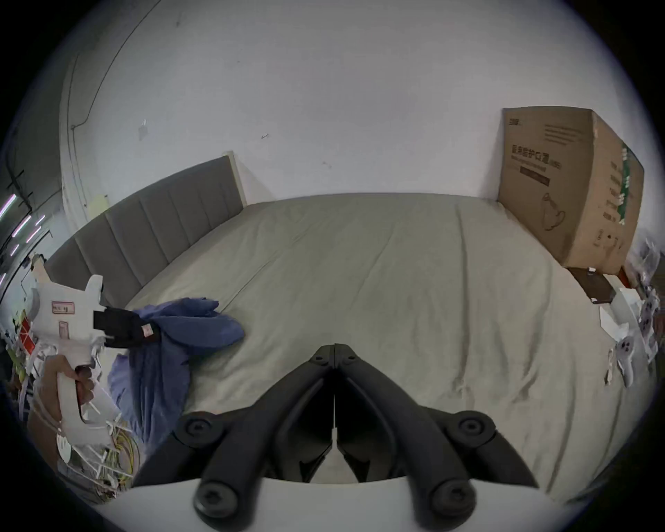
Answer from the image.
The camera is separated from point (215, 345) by 29.8 cm.
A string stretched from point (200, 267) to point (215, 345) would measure 40.0 cm.
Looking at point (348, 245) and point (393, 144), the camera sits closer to point (348, 245).
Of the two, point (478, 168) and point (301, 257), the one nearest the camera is point (301, 257).
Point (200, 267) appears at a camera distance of 58.3 cm.
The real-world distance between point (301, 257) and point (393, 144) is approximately 72.2 cm.
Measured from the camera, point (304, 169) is 97.8 cm away.
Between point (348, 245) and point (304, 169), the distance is 66.6 cm.
